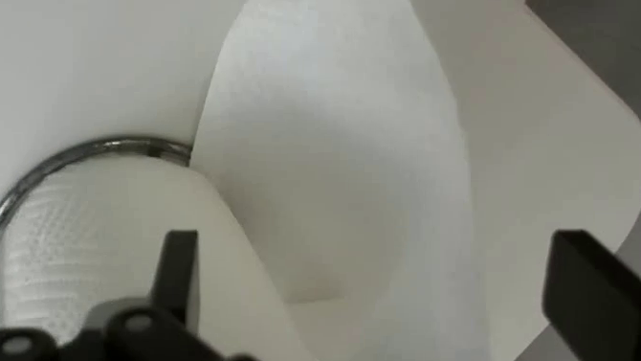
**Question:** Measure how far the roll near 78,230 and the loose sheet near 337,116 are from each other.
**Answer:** 11.9 cm

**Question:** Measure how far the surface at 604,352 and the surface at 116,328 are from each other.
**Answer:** 9.4 cm

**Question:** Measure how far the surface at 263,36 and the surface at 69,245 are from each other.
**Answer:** 11.4 cm

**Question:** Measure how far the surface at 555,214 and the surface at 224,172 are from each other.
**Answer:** 20.4 cm

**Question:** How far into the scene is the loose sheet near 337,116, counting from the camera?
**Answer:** 30.2 cm

